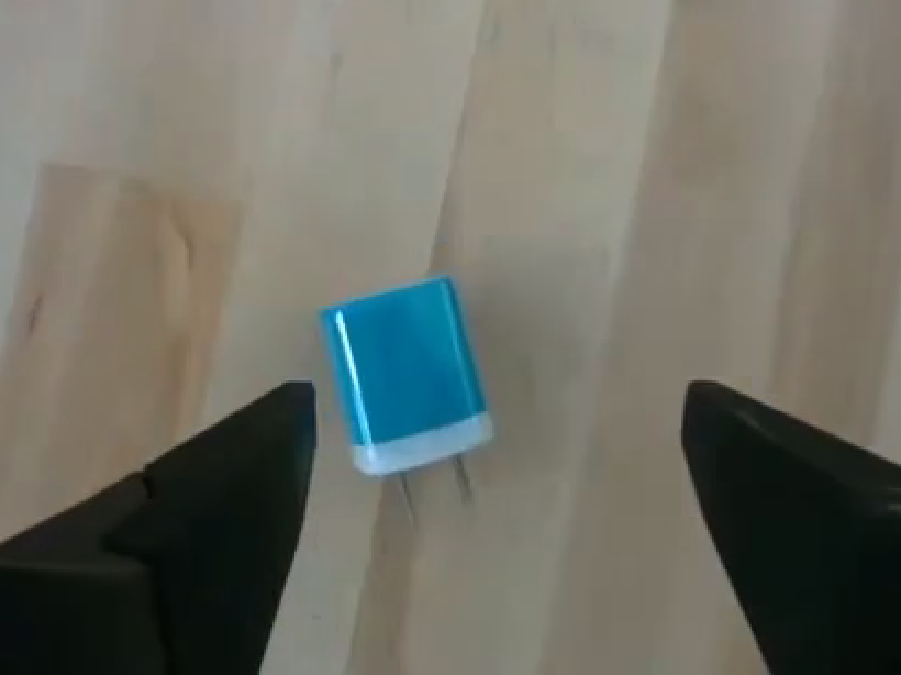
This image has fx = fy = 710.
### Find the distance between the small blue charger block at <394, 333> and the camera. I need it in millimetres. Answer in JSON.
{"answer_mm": 135}

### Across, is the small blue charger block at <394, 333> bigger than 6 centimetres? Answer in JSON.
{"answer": false}

